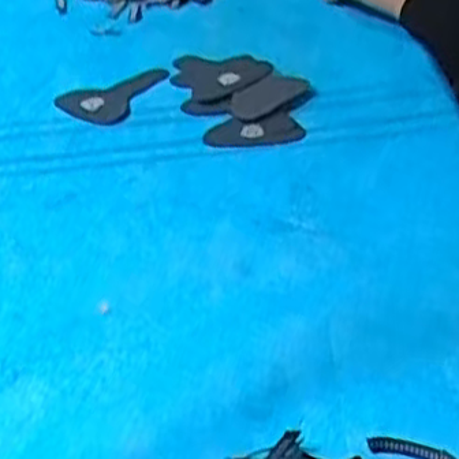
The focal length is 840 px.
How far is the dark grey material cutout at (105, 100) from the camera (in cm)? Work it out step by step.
Endpoints: (54, 104), (169, 74)
Physical size ≈ 9.6 cm
Size in the image = √((169 - 54)² + (104 - 74)²) = 119 px
Depth = focal length · physical size / size in the image = 840 · 9.6 / 119 = 67.8 cm
